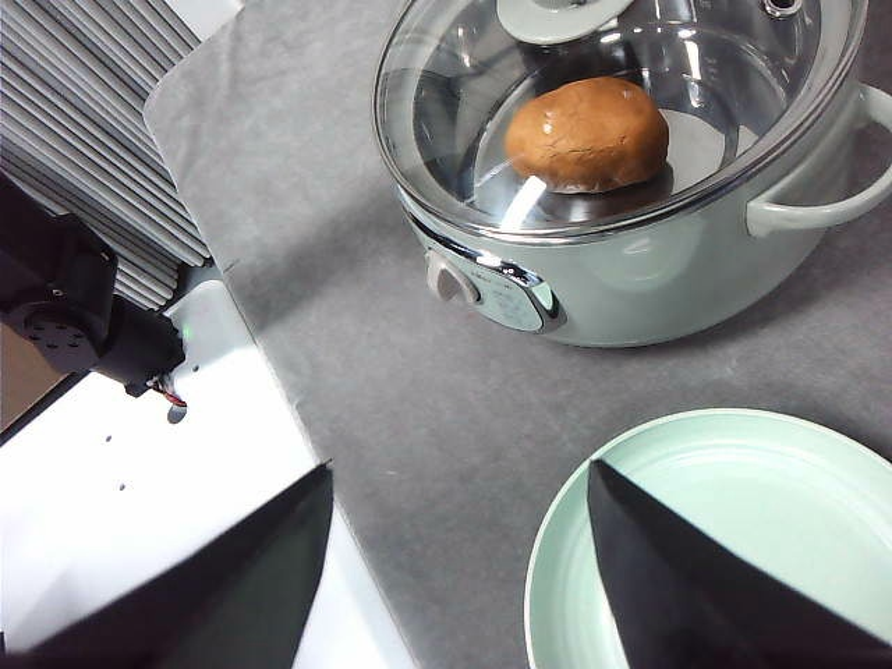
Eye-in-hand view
1. I need the length of the potato at (586, 133). In cm, please. Digits only.
9.1
2. Would you say the potato at (586, 133) is wider than 14 cm?
no
3. How far from the potato at (586, 133) is the lid at (726, 57)? In cm, please. Digits only.
10.6
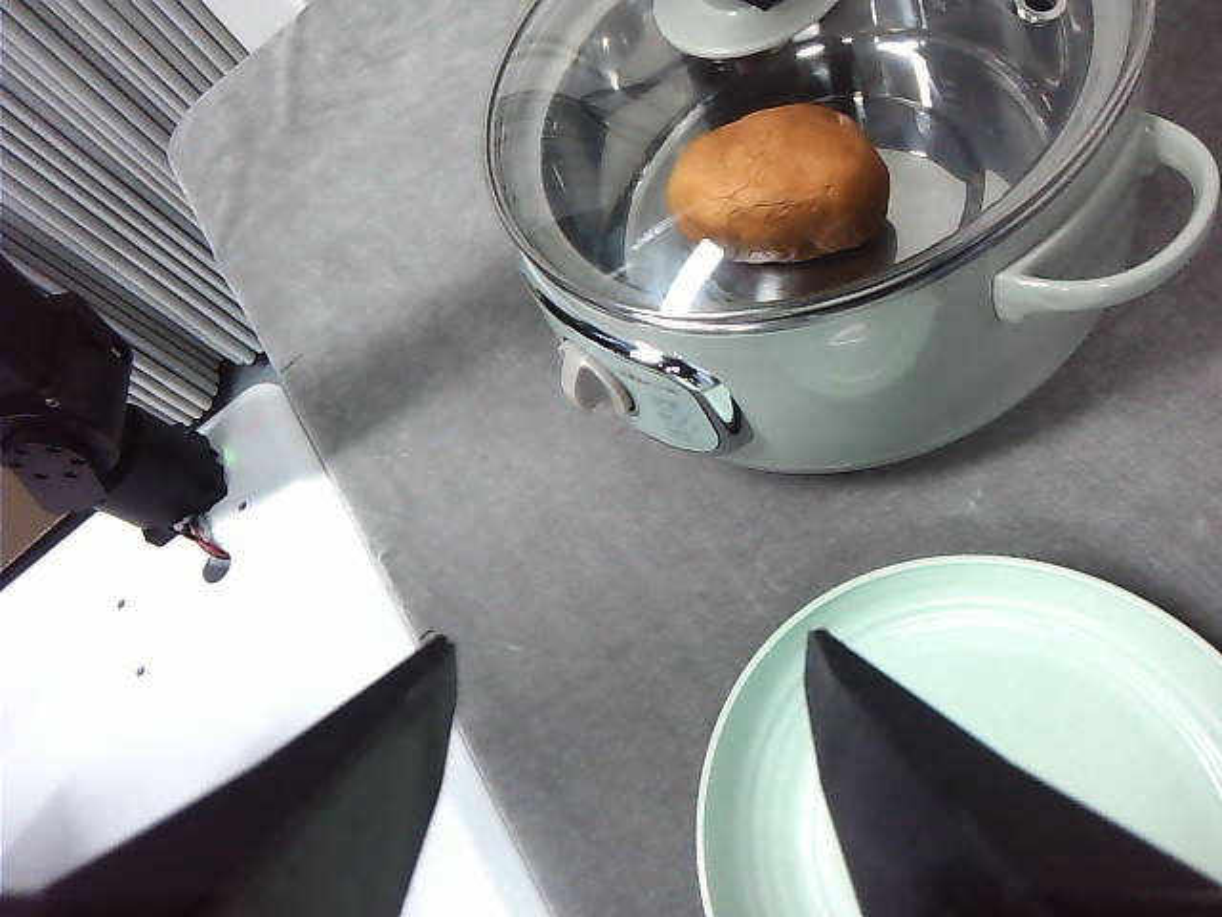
4. I need the length of the orange-brown potato at (781, 182). In cm, please. Digits only.
9.2
5. Would you say the orange-brown potato at (781, 182) is wider than 9 cm?
no
